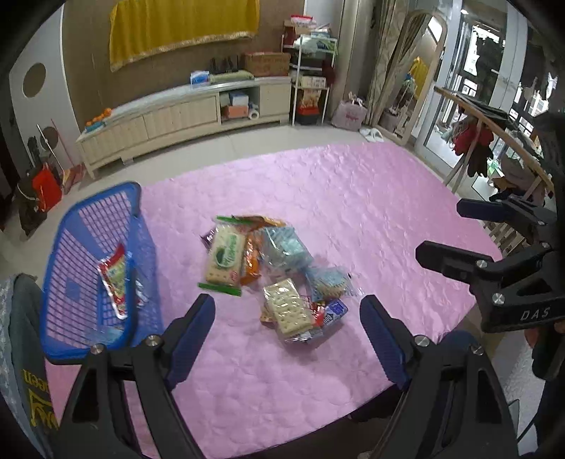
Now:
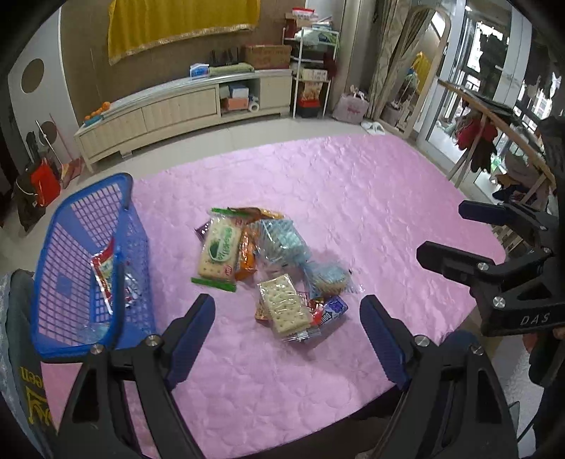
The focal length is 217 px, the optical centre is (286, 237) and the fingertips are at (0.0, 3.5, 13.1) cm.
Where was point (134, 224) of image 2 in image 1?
[141, 231]
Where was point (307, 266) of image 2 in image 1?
[308, 271]
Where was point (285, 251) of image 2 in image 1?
[288, 257]
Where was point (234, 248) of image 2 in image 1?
[239, 254]
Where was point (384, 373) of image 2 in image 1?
[383, 373]
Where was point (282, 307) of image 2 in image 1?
[286, 309]
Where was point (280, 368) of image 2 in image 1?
[284, 368]
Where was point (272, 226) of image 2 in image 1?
[275, 234]
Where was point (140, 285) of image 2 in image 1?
[148, 290]
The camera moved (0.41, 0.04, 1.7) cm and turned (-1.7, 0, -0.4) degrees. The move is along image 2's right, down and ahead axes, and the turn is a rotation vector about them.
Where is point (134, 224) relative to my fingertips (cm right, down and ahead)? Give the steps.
Same point in image 1: (141, 231)
Lens distortion: too large to triangulate
Depth by eye ≈ 26.0 cm
Right of the camera ≈ -22.3 cm
Down from the camera ≈ -1.9 cm
From the fingertips = (right, down, depth) - fingertips = (-22.3, -1.9, 26.0) - (0.0, 3.5, 13.1) = (-22.3, -5.4, 12.9) cm
Between the fingers? no
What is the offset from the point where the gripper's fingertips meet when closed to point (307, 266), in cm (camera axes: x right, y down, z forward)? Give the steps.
Same point in image 1: (308, 271)
Lens distortion: small
With the camera's turn undone = (308, 271) rotated by (1.7, 0, 0.4) degrees = (308, 265)
Parallax in x = 308 - 307 = 1 px, too small to triangulate
Depth by eye ≈ 31.2 cm
Right of the camera = (x - centre x) * depth / focal length = (307 - 286) * 31.2 / 217 = 3.0 cm
Down from the camera = (y - centre y) * depth / focal length = (266 - 237) * 31.2 / 217 = 4.2 cm
From the fingertips = (right, down, depth) - fingertips = (3.0, 4.2, 31.2) - (0.0, 3.5, 13.1) = (3.0, 0.7, 18.1) cm
Between the fingers? no
